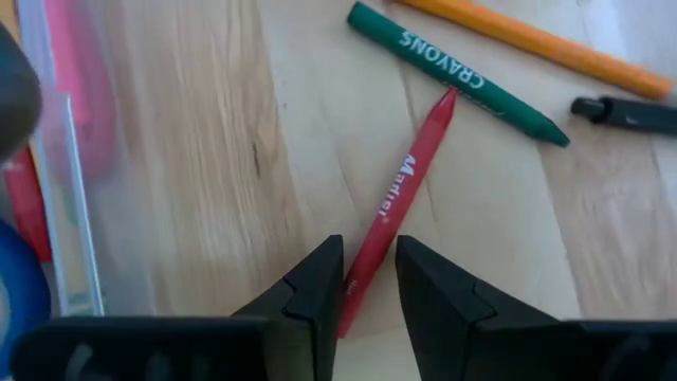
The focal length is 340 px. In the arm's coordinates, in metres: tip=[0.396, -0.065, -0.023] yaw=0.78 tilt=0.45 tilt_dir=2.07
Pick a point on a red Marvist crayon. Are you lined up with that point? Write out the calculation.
Red Marvist crayon: pixel (394, 210)
Going straight down, the gripper lands at: (372, 253)
Error right in the picture ≈ 0.003 m
Error up in the picture ≈ 0.013 m
Picture right, in the arm's axes = (cos(yaw), sin(yaw)) = (cos(0.78), sin(0.78)) = (0.711, 0.703)
Picture up, in the arm's axes = (-sin(yaw), cos(yaw)) = (-0.703, 0.711)
Move = error right * picture right + error up * picture up = 0.003 * (0.711, 0.703) + 0.013 * (-0.703, 0.711) = (-0.007, 0.011) m
Goal = tip + move = (0.396, -0.065) + (-0.007, 0.011) = (0.389, -0.054) m
Length of the move = sqrt((-0.007)^2 + 0.011^2) = 0.013 m
Lined up (within 0.02 m)? 0.013 < 0.02, so yes
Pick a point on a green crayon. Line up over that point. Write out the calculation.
Green crayon: pixel (457, 72)
Going straight down, the gripper lands at: (372, 253)
Error right in the picture ≈ 0.022 m
Error up in the picture ≈ 0.052 m
Picture right, in the arm's axes = (cos(yaw), sin(yaw)) = (cos(0.78), sin(0.78)) = (0.711, 0.703)
Picture up, in the arm's axes = (-sin(yaw), cos(yaw)) = (-0.703, 0.711)
Move = error right * picture right + error up * picture up = 0.022 * (0.711, 0.703) + 0.052 * (-0.703, 0.711) = (-0.021, 0.052) m
Goal = tip + move = (0.396, -0.065) + (-0.021, 0.052) = (0.375, -0.013) m
Length of the move = sqrt((-0.021)^2 + 0.052^2) = 0.056 m
Already lined up (within 0.02 m)? 0.056 >= 0.02, so no
